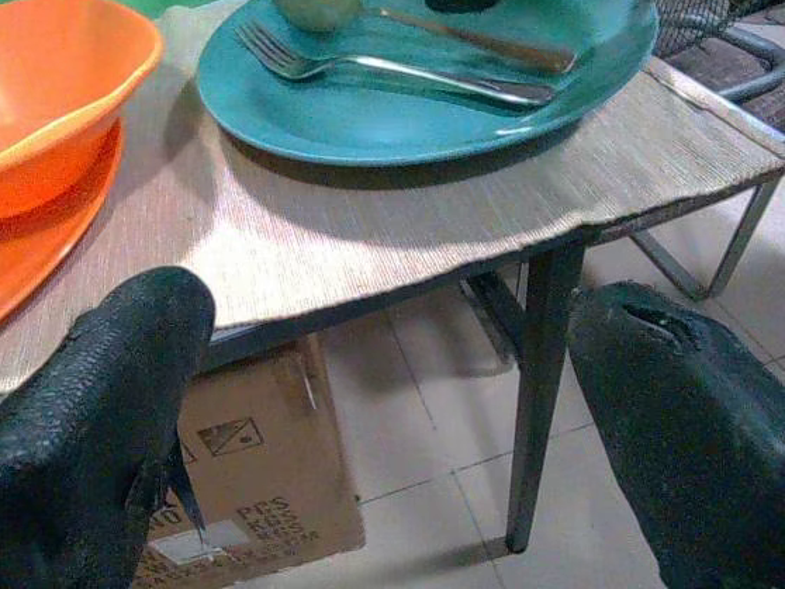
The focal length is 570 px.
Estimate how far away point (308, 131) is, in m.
0.281
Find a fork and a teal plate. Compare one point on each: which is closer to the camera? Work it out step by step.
Fork: pixel (283, 61), depth ≈ 31.9 cm
Teal plate: pixel (352, 114), depth ≈ 29.0 cm
Comparison: 29.0 < 31.9
Closer to the camera: teal plate
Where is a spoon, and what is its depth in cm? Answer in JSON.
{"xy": [321, 6], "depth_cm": 33.1}
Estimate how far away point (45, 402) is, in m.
0.061
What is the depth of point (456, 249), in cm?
22.4
